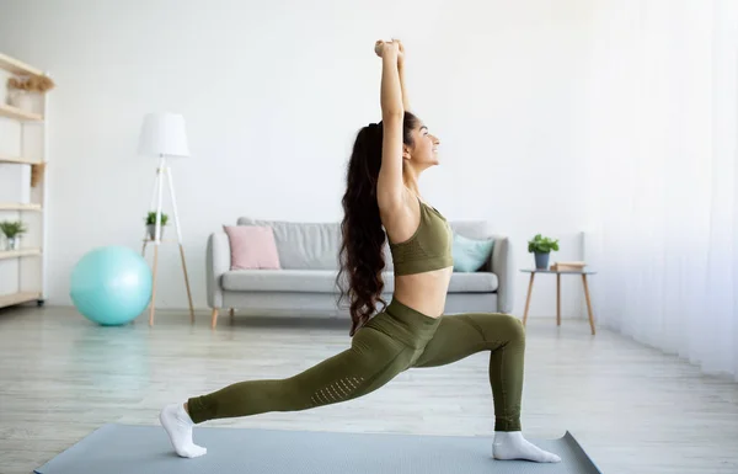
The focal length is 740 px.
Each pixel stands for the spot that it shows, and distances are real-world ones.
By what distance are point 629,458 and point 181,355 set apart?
2578mm

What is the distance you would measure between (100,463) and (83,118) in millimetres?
4837

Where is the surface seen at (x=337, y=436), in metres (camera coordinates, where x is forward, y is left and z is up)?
(2.54, 0.11, -0.68)

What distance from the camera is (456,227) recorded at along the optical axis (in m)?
5.75

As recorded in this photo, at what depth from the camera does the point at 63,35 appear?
645 cm

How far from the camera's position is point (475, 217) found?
6184 mm

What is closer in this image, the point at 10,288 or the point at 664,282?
the point at 664,282

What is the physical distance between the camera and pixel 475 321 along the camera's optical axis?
221cm

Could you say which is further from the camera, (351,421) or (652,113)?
(652,113)

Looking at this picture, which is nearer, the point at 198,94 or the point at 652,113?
the point at 652,113

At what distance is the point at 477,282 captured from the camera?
5.13 metres

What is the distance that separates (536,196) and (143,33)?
143 inches

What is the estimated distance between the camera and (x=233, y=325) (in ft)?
17.7

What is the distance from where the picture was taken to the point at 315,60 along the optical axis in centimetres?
630

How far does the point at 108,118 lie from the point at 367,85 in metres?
2.24

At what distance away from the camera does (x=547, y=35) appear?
20.1 ft

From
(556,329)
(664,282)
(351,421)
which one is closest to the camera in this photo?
(351,421)

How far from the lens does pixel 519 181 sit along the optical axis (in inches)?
243

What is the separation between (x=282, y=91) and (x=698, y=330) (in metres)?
3.84

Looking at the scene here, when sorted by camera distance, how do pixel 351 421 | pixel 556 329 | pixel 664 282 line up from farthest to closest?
pixel 556 329, pixel 664 282, pixel 351 421

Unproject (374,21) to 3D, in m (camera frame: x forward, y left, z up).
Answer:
(6.26, -0.05, 1.81)

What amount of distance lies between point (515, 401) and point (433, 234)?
0.58 m

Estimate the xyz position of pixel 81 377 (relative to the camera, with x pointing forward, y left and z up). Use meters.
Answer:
(3.52, 1.36, -0.66)
